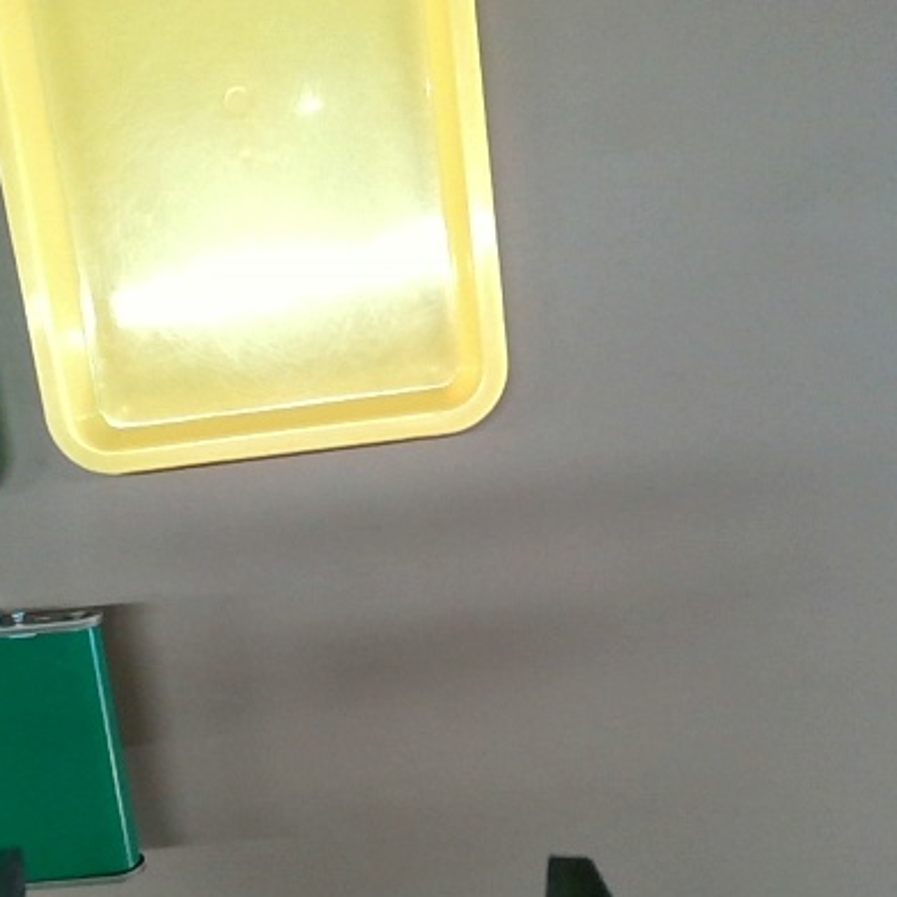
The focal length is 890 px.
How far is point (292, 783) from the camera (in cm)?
58.0
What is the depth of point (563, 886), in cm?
13.7
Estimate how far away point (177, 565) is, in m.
0.55
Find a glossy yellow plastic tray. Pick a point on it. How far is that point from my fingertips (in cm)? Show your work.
Where the fingertips would meet: at (293, 878), depth ≈ 16.4 cm
Glossy yellow plastic tray: at (251, 205), depth ≈ 50.8 cm
Forward = object depth − fingertip depth = 50.8 − 16.4 = 34.4 cm
Right of the fingertips ≈ -4.7 cm
Down from the fingertips ≈ -26.0 cm
Distance = √(forward² + right² + down²) = √(34.4² + (-4.7)² + (-26.0)²) = 43.4 cm
